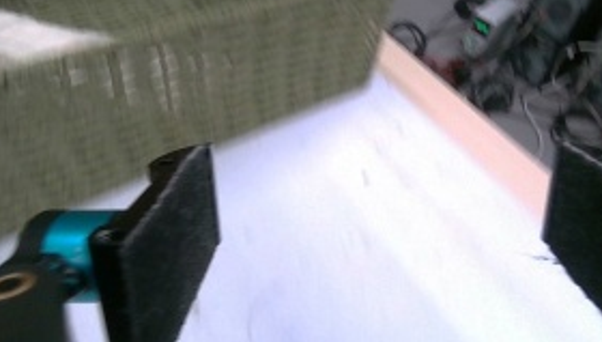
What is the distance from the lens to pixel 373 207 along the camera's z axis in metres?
0.345

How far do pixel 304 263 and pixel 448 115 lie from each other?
217 mm

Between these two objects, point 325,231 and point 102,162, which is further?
point 325,231

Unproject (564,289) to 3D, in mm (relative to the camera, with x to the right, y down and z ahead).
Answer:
(183, 82, 315)

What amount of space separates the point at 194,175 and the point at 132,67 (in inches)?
7.88

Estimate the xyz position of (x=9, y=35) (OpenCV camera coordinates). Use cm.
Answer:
(-24.1, -11.3, 39.9)

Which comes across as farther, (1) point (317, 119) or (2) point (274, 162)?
(1) point (317, 119)

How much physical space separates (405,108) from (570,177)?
1.101 feet

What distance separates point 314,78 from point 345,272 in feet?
0.514

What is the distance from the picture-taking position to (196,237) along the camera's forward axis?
0.301 ft

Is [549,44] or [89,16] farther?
[549,44]

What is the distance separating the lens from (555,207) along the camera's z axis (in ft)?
0.324

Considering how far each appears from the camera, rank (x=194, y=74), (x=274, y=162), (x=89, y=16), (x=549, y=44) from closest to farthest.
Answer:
(x=194, y=74) < (x=274, y=162) < (x=89, y=16) < (x=549, y=44)

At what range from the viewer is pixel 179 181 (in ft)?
0.284

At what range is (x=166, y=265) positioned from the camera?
0.080 meters

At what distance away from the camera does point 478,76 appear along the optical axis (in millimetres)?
1526

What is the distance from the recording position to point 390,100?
16.74 inches

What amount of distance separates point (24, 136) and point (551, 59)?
5.083ft

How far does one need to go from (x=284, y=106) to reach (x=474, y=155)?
6.59 inches

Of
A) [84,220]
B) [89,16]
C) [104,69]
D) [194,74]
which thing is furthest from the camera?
[89,16]

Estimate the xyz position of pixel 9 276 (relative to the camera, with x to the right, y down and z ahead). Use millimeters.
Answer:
(-39, 14, 65)

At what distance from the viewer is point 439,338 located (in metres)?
0.286

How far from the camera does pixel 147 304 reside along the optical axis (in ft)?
0.240
